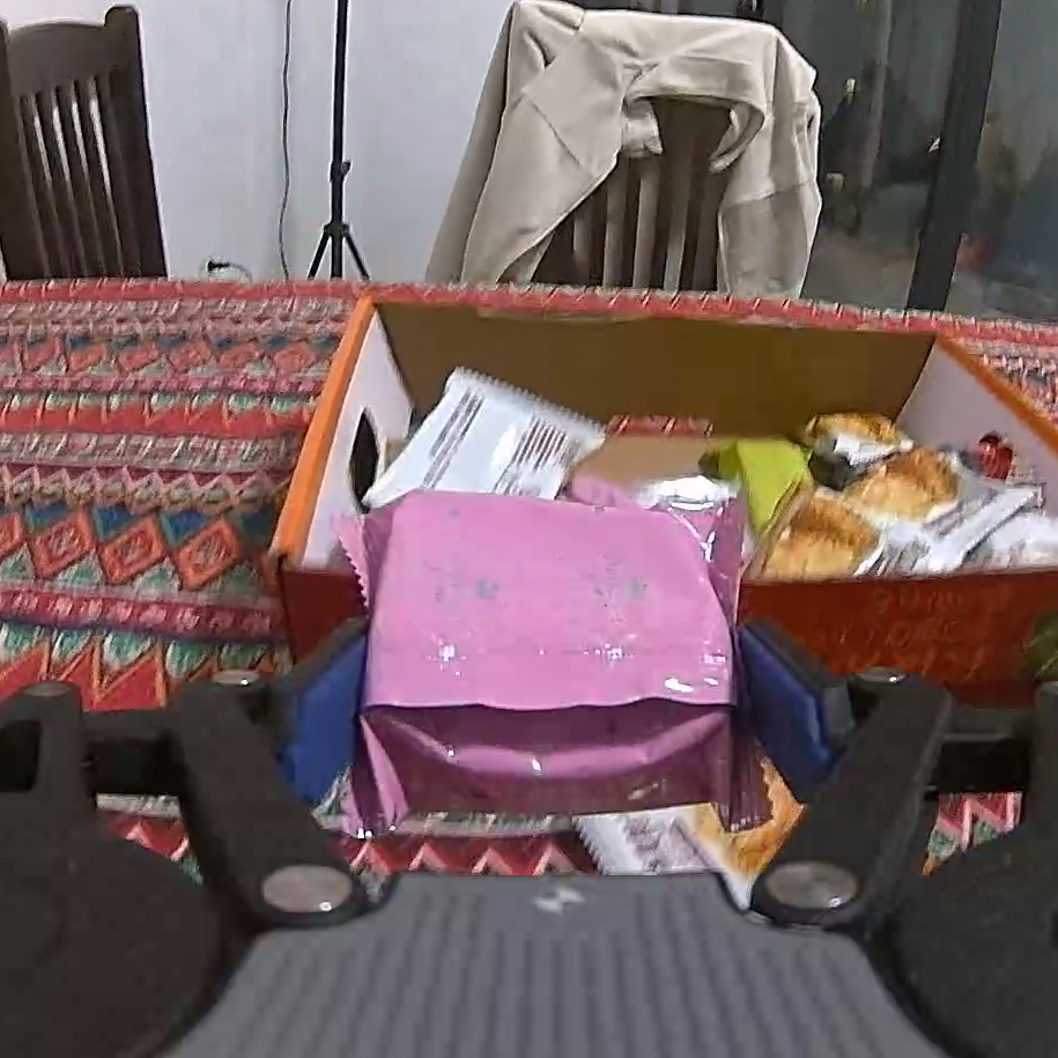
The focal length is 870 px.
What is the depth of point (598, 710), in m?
0.12
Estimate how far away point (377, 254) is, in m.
1.84
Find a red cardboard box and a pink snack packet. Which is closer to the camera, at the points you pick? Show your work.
Red cardboard box: at (990, 633), depth: about 27.5 cm
Pink snack packet: at (554, 658), depth: about 13.0 cm
Depths: 13.0 < 27.5
Closer: pink snack packet
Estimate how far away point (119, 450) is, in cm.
40.9
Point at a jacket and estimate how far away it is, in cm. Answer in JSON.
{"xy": [572, 79], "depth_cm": 121.0}
